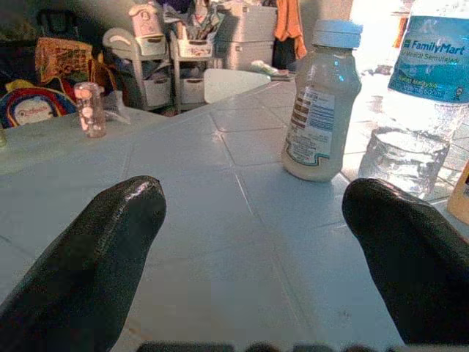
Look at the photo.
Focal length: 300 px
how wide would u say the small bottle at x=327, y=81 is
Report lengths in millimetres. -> I'd estimate 47 millimetres.
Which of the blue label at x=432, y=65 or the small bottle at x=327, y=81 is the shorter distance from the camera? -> Looks like the blue label.
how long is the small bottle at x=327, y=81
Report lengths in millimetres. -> close to 134 millimetres
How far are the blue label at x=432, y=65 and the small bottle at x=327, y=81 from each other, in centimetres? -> Estimated: 7.3 centimetres.
